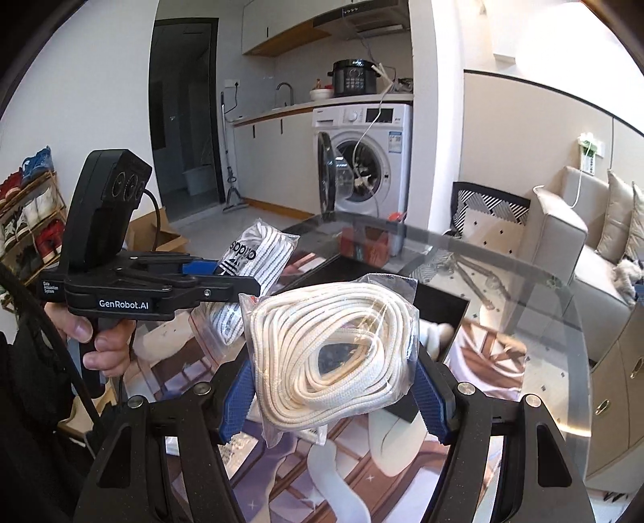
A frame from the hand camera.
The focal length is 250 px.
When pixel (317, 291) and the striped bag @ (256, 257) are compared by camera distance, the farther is the striped bag @ (256, 257).
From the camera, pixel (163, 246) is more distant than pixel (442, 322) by 84.1 centimeters.
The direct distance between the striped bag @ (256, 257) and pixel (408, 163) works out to 114.9 centimeters.
